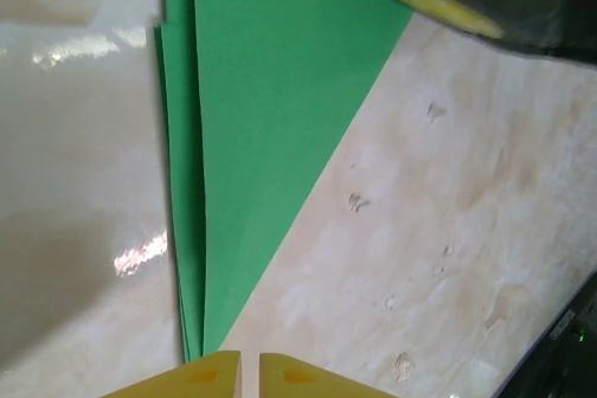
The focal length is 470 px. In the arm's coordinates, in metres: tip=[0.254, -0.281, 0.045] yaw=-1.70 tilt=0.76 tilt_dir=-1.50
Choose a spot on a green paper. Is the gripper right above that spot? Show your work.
Green paper: pixel (296, 39)
Where the gripper would land: (158, 307)
Offset right in the picture ~ 0.046 m
Offset up in the picture ~ 0.065 m
Picture right, in the arm's axes = (cos(yaw), sin(yaw)) = (cos(-1.70), sin(-1.70)) = (-0.129, -0.992)
Picture up, in the arm's axes = (-sin(yaw), cos(yaw)) = (0.992, -0.129)
Move = offset right * picture right + offset up * picture up = 0.046 * (-0.129, -0.992) + 0.065 * (0.992, -0.129) = (0.059, -0.054) m
Goal = tip + move = (0.254, -0.281) + (0.059, -0.054) = (0.313, -0.335) m
Length of the move = sqrt(0.059**2 + (-0.054)**2) = 0.080 m
Lined up (within 0.02 m)? 0.080 >= 0.02, so no
